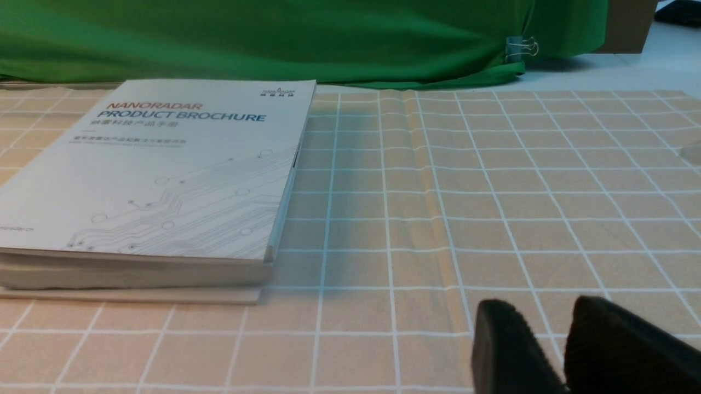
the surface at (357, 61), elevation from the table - 26 millimeters
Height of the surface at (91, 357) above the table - 0 millimeters
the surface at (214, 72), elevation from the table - 16 millimeters
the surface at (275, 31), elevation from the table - 60 millimeters
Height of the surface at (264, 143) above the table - 32 millimeters
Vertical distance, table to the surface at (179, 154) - 33 millimeters
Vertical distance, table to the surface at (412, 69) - 19 millimeters
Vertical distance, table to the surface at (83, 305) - 0 millimeters
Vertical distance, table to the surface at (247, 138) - 33 millimeters
